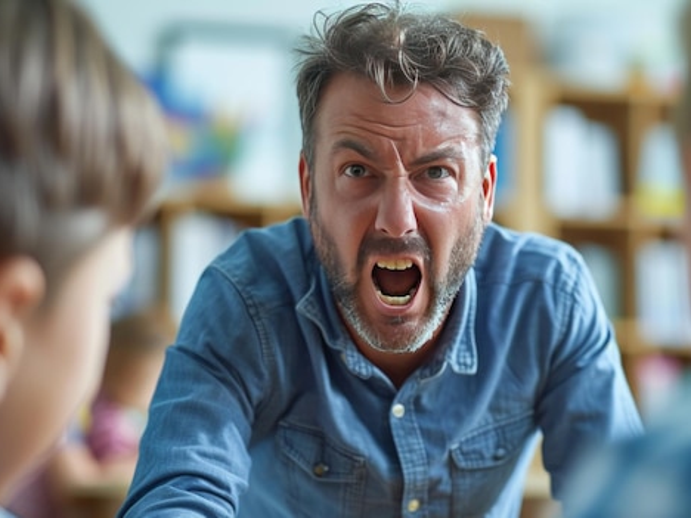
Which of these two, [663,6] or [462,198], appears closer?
[462,198]

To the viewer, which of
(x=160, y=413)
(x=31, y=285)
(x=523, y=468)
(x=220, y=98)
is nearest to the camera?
(x=31, y=285)

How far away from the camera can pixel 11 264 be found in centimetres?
75

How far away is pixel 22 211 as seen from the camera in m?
0.75

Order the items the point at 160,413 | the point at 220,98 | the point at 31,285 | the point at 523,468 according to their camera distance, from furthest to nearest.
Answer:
the point at 220,98
the point at 523,468
the point at 160,413
the point at 31,285

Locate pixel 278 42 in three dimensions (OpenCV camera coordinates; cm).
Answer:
(-26, -83, 465)

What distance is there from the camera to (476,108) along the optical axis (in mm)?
1492

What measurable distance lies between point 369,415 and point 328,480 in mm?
98

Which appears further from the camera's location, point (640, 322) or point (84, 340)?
point (640, 322)

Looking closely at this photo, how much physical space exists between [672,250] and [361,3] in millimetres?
3326

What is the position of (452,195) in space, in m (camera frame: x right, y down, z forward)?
(0.13, -0.08, 1.48)

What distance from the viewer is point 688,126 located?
713 mm

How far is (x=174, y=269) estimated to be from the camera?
4.38 metres

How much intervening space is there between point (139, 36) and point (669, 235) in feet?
7.01

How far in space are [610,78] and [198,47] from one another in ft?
5.06

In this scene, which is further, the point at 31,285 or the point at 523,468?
the point at 523,468

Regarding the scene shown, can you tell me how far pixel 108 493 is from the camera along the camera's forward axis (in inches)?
133

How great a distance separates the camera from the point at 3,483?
2.67 ft

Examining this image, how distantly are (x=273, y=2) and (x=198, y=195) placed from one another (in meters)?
0.89

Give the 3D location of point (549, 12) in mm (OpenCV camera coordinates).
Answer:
(806, -972, 4796)

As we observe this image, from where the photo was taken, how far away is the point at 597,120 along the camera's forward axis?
4689mm

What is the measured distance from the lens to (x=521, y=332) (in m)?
1.58

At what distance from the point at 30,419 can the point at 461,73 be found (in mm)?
836
